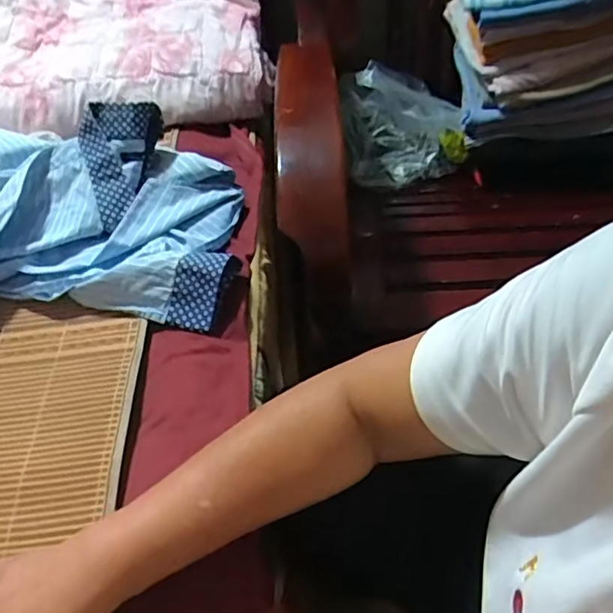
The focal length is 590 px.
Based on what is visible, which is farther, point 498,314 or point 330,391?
point 330,391

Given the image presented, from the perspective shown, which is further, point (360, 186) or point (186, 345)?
point (360, 186)

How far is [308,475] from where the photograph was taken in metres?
0.418

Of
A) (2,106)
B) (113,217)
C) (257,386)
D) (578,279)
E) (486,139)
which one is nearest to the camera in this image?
(578,279)

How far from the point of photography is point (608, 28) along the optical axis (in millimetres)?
829

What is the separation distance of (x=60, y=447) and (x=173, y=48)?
1.808 ft

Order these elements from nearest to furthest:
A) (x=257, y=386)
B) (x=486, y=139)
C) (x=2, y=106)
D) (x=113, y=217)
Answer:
(x=257, y=386) < (x=113, y=217) < (x=2, y=106) < (x=486, y=139)

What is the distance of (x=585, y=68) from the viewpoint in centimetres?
84.6

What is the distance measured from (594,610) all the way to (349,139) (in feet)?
2.729

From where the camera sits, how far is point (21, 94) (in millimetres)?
784

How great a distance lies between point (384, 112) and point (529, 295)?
717 millimetres

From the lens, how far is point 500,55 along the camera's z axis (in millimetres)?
821

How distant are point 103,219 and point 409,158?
50.1 centimetres

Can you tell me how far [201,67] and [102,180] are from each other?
0.245m

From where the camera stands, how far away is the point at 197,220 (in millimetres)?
672

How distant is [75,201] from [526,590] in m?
0.578

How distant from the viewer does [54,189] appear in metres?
0.674

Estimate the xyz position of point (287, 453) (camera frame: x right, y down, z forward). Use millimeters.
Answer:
(-13, 102, 413)

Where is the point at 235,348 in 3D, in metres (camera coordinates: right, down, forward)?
(-0.070, 0.041, 0.585)

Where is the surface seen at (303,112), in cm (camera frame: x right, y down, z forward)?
(-0.4, -21.8, 66.7)

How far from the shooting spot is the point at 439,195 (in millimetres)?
937

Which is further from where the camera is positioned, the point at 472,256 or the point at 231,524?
the point at 472,256

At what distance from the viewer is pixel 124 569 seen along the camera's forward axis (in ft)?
1.287
